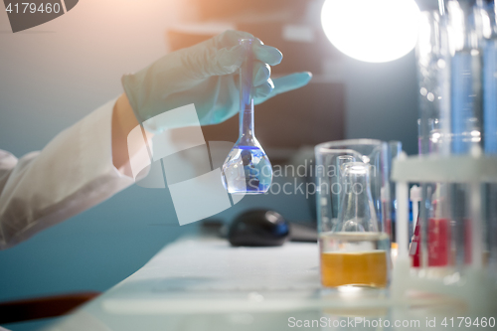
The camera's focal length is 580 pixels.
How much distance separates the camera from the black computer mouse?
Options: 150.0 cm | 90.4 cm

90.4 cm

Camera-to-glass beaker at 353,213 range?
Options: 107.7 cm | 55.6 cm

55.6 cm

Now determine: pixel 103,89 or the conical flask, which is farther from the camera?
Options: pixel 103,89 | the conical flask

pixel 103,89

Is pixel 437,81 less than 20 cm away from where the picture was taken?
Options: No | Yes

No

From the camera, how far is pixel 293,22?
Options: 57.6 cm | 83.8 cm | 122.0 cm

122.0 cm

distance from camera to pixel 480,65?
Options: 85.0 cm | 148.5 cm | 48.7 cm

48.7 cm

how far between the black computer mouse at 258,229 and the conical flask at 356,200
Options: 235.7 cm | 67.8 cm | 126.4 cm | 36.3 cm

36.3 cm

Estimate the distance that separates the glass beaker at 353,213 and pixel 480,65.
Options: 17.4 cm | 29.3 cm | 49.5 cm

17.4 cm

